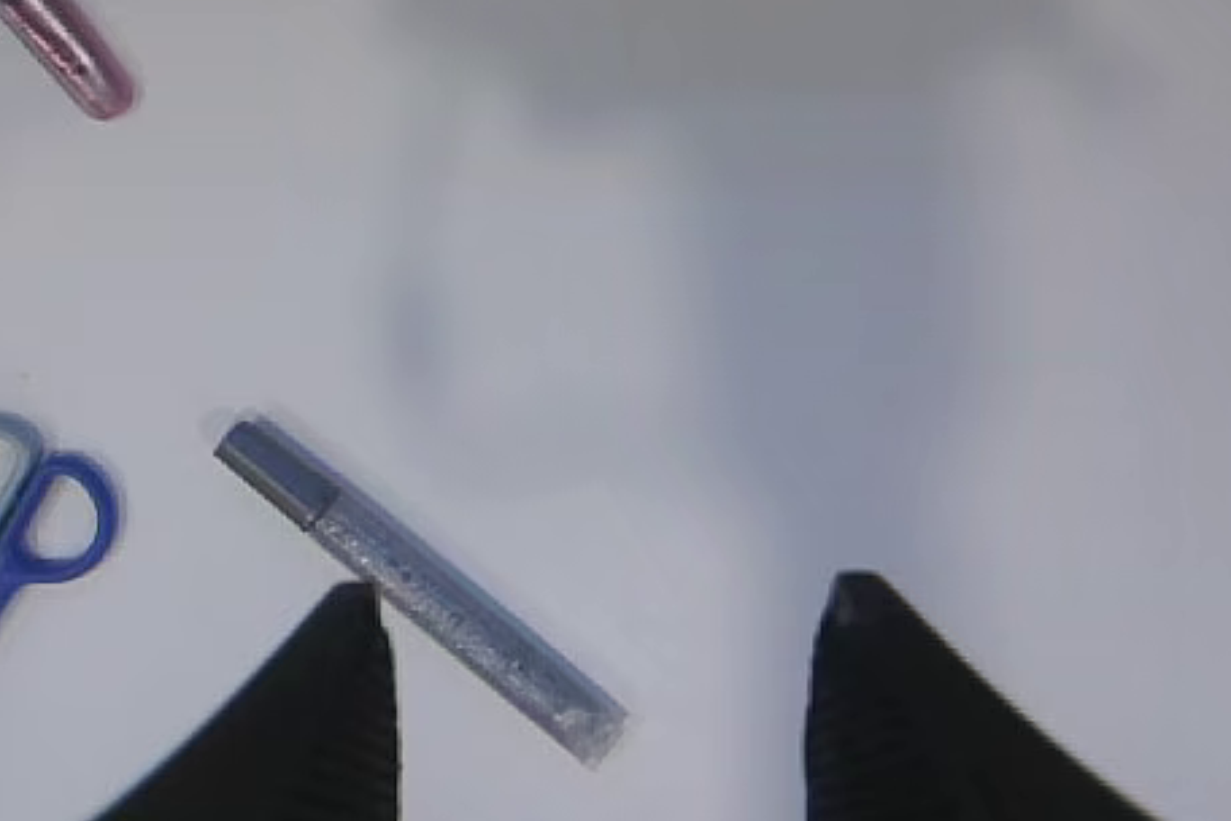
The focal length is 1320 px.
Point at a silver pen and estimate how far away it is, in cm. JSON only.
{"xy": [322, 503], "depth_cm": 34.8}
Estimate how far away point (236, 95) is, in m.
0.35
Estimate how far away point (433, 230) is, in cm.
35.3
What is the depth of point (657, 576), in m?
0.35
